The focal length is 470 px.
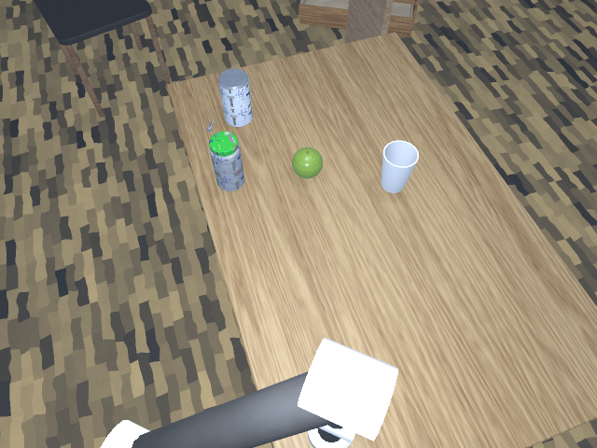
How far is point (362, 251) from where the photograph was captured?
0.926 meters

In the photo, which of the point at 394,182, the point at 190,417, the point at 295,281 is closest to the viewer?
the point at 190,417

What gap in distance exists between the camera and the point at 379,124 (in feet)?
3.634

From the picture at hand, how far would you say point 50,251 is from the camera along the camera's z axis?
1998mm

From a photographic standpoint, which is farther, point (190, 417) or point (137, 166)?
point (137, 166)

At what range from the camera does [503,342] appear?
831 millimetres

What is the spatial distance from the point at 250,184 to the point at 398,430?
55.9cm

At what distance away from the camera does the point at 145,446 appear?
1.455 ft

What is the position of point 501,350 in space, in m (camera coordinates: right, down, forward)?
(0.357, 0.222, 0.823)

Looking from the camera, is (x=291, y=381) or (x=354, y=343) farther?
(x=354, y=343)

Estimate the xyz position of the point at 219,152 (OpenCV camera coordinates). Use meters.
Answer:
(-0.150, -0.136, 0.894)

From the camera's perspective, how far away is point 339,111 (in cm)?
113.0

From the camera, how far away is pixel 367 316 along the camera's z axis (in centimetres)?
85.4

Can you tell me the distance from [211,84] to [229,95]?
0.631 ft

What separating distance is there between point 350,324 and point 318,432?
0.658 feet

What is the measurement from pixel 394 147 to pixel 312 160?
168mm

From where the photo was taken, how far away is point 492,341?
0.831 m
